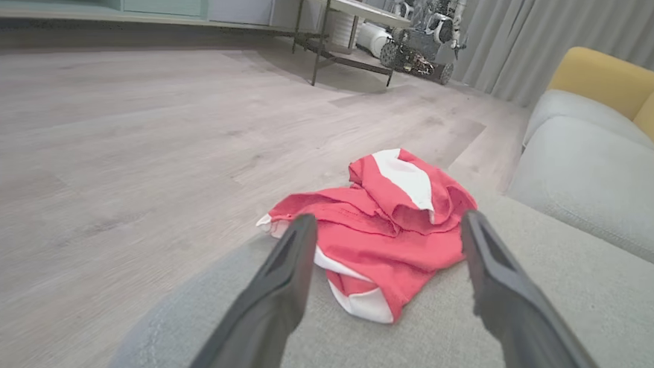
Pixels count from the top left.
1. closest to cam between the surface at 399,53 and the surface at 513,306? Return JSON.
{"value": "surface at 513,306"}
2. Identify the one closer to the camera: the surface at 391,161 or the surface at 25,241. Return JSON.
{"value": "surface at 391,161"}
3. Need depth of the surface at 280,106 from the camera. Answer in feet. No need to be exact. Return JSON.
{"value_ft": 6}
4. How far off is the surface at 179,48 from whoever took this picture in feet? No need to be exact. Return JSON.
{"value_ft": 7}
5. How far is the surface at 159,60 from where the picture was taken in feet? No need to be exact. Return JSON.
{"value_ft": 6}
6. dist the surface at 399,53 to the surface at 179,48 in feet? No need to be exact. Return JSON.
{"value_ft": 6}
